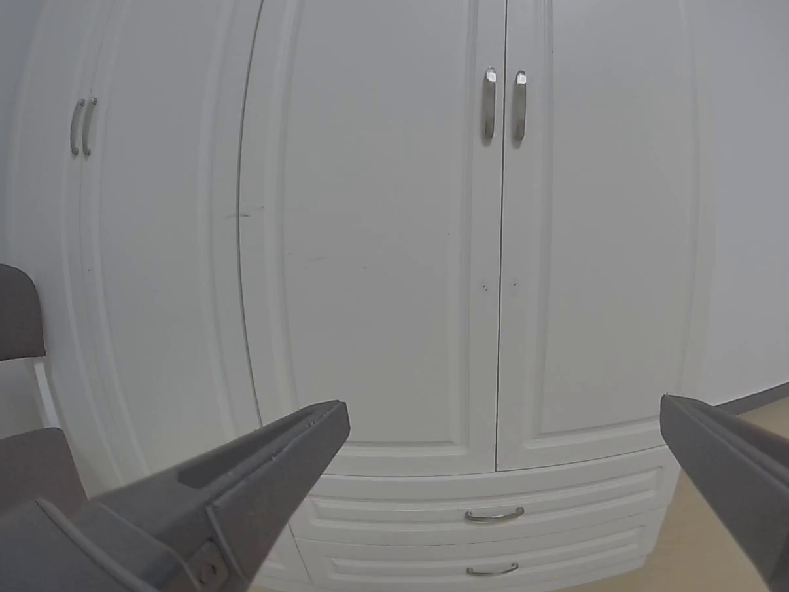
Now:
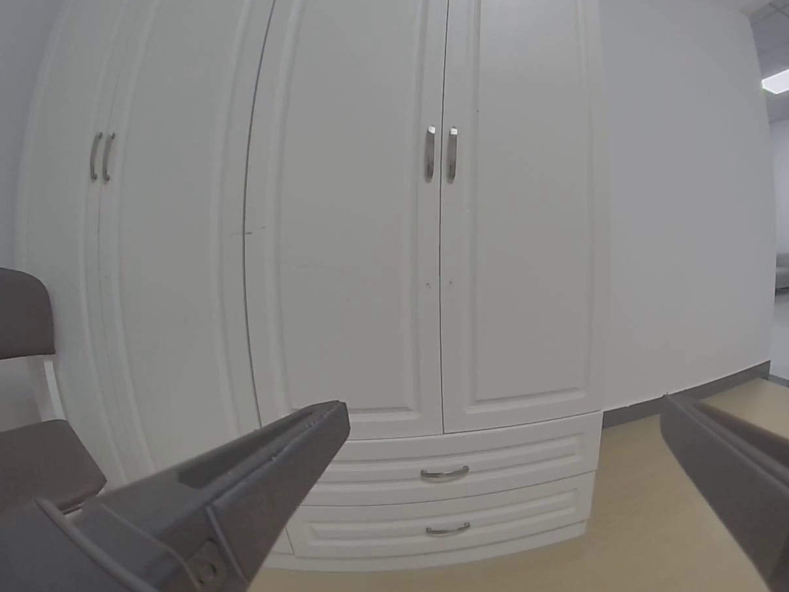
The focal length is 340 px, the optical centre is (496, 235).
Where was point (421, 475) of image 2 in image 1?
[466, 517]
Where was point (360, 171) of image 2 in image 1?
[393, 132]
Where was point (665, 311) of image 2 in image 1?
[735, 309]
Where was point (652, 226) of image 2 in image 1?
[727, 213]
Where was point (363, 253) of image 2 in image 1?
[397, 244]
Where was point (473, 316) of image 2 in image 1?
[543, 329]
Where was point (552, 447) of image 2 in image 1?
[624, 483]
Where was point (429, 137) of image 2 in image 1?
[487, 86]
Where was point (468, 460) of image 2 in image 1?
[524, 500]
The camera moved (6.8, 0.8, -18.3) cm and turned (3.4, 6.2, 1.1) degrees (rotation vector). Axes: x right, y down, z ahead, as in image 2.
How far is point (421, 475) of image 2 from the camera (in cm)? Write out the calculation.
Match in image 1: (466, 517)
Lens distortion: too large to triangulate
Estimated depth ≈ 65.7 cm
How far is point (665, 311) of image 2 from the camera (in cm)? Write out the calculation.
Match in image 1: (735, 309)
Lens distortion: too large to triangulate
Estimated depth ≈ 149.3 cm
